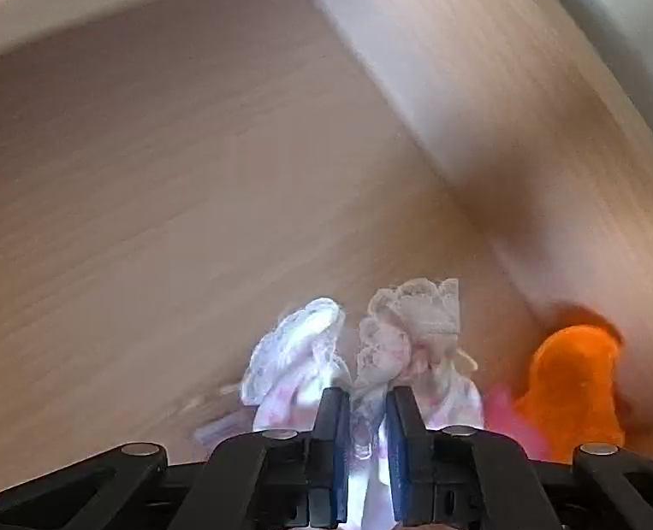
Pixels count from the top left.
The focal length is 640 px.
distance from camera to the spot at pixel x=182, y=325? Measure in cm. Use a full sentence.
The spot at pixel x=182, y=325 has a depth from the camera of 22.5 cm.
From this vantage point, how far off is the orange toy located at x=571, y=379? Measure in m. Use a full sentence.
Seen from the camera, the orange toy located at x=571, y=379 lies at a depth of 0.249 m.
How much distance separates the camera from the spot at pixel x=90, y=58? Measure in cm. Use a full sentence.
The spot at pixel x=90, y=58 lies at roughly 24.0 cm from the camera.
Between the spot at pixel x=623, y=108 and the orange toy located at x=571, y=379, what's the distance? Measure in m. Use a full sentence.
The estimated distance from the orange toy located at x=571, y=379 to the spot at pixel x=623, y=108 is 0.114 m.
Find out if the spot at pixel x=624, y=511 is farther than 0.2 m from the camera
no
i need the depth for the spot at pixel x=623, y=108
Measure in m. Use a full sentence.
From where the picture was taken, the spot at pixel x=623, y=108 is about 0.235 m away.
